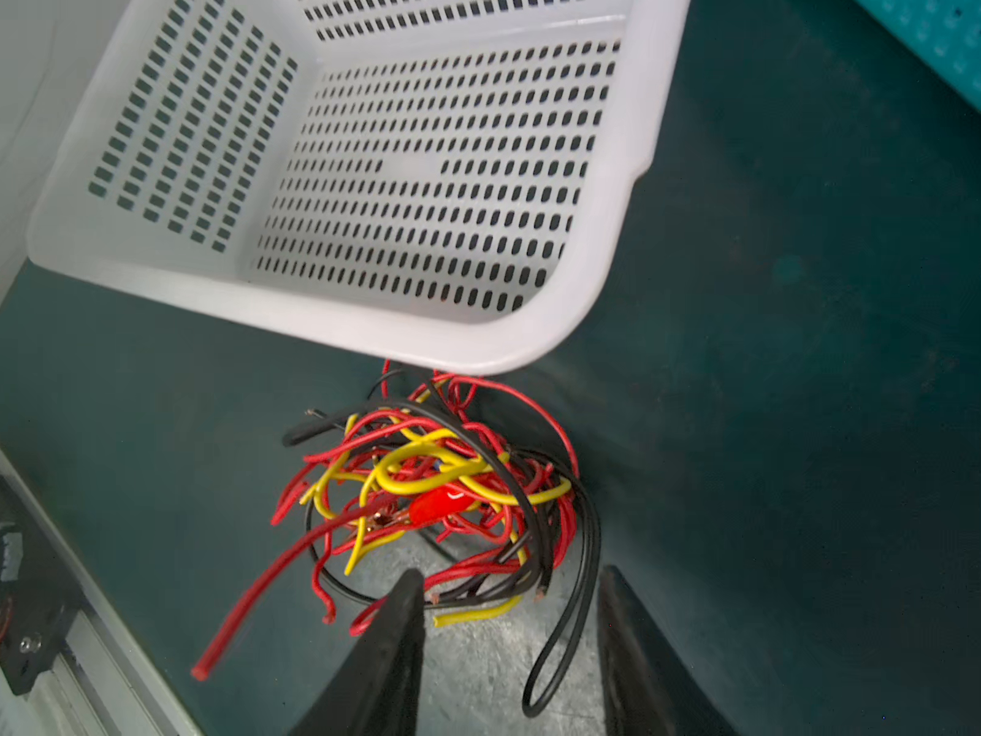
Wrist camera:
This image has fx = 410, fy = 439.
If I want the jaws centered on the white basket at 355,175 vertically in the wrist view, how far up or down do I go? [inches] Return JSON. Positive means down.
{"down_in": -2.6}

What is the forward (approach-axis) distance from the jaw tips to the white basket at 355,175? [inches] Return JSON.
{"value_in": 10.6}

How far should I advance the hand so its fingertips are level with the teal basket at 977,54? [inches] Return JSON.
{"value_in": 5.4}

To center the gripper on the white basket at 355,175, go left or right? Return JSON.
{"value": "left"}

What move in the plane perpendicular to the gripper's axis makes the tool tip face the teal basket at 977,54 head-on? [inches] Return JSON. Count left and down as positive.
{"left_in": -7.4, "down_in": -4.6}

